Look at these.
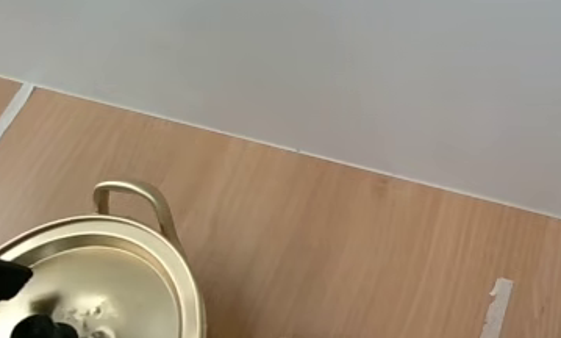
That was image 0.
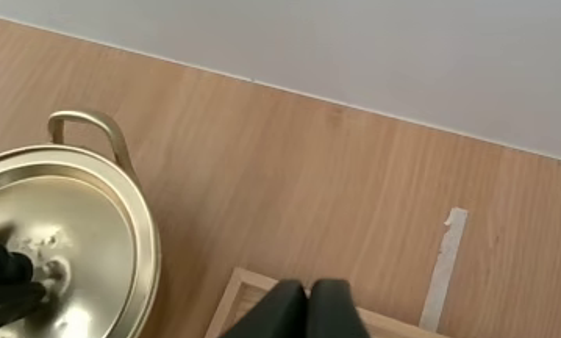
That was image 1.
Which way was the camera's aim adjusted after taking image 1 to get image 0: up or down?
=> Up
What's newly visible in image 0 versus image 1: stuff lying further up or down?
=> Up
